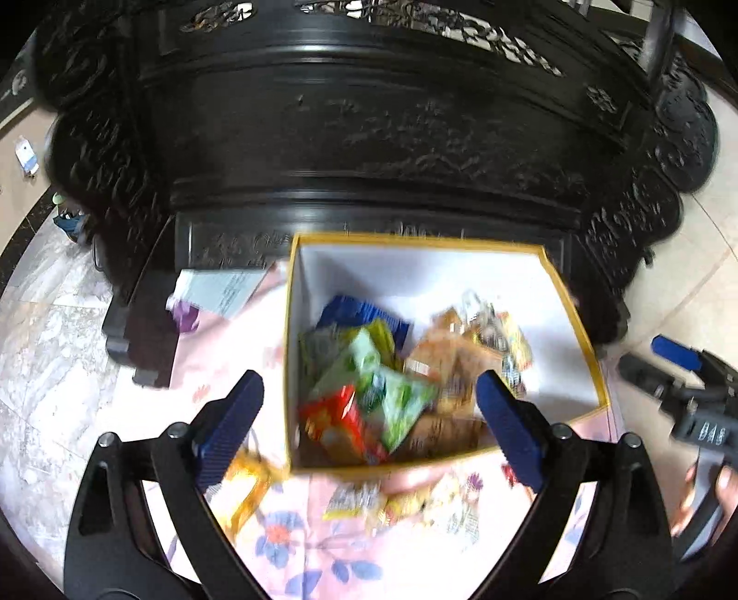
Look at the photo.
Q1. nearer the camera? point <525, 177> or point <386, 136>
Options: point <525, 177> | point <386, 136>
A1. point <386, 136>

Q2. What distance is point <457, 308> from the camera at?
Options: 14.1in | 27.4in
A2. 14.1in

Q3. What is the depth value of point <222, 110>?
Options: 8.4in | 4.1in | 2.0in | 17.4in
A3. 8.4in

Q4. Point <429, 411> and point <287, 466>: which is further from the camera?
Options: point <429, 411> | point <287, 466>
A4. point <429, 411>

Q5. Tell me how far into the scene point <268, 435> sits, measured from the camera.
Options: 47.5in | 22.4in | 10.6in
A5. 10.6in

